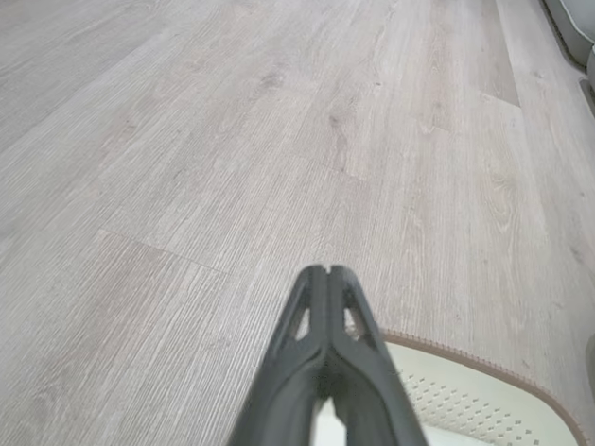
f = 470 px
Is the point at (x=444, y=244) nearer to the point the photo was taken from than the point at (x=498, y=46)?
A: Yes B: No
A
Does the point at (x=451, y=301) sit beyond the 310 mm mark from the camera?
A: No B: Yes
B
How far from the point at (x=134, y=249) is the point at (x=498, y=46)?
A: 2180 mm B: 1020 mm C: 1491 mm D: 3185 mm
C
How far off is the point at (x=270, y=35) from whoever took this picture?
A: 1161 mm B: 674 mm
A
